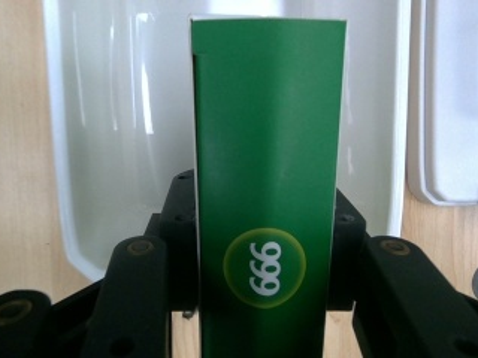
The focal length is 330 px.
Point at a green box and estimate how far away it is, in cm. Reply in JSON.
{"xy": [268, 60], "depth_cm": 6.2}
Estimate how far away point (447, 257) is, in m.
0.318
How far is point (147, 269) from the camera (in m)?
0.066
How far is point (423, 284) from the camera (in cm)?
6.1
